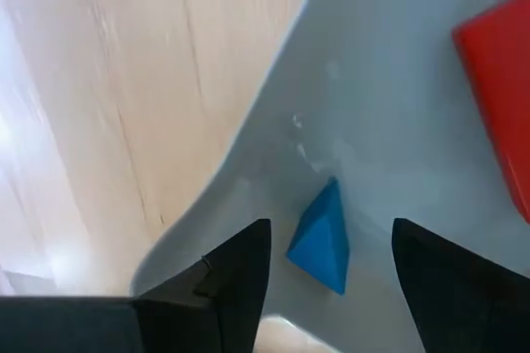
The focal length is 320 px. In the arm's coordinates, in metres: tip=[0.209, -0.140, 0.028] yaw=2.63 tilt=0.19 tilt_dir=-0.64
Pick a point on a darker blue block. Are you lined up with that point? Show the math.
Darker blue block: at (322, 237)
Where the gripper would land: (338, 190)
Gap right in the picture ≈ -0.005 m
Gap up in the picture ≈ -0.017 m
Picture right, in the arm's axes = (cos(yaw), sin(yaw)) = (cos(2.63), sin(2.63)) = (-0.872, 0.490)
Picture up, in the arm's axes = (-sin(yaw), cos(yaw)) = (-0.490, -0.872)
Move = gap right × picture right + gap up × picture up = -0.005 × (-0.872, 0.490) + (-0.017) × (-0.490, -0.872) = (0.013, 0.012) m
Target = tip + move = (0.209, -0.140) + (0.013, 0.012) = (0.222, -0.128) m
Distance to move = √(0.013² + 0.012²) = 0.018 m
Lined up (within 0.02 m)? 0.018 < 0.02, so yes
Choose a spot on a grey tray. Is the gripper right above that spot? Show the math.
Grey tray: at (395, 108)
Where the gripper would land: (338, 190)
Gap right in the picture ≈ 0.023 m
Gap up in the picture ≈ 0.038 m
Picture right, in the arm's axes = (cos(yaw), sin(yaw)) = (cos(2.63), sin(2.63)) = (-0.872, 0.490)
Picture up, in the arm's axes = (-sin(yaw), cos(yaw)) = (-0.490, -0.872)
Move = gap right × picture right + gap up × picture up = 0.023 × (-0.872, 0.490) + 0.038 × (-0.490, -0.872) = (-0.039, -0.022) m
Target = tip + move = (0.209, -0.140) + (-0.039, -0.022) = (0.170, -0.162) m
Distance to move = √((-0.039)² + (-0.022)²) = 0.045 m
Lined up (within 0.02 m)? 0.045 ≥ 0.02, so no
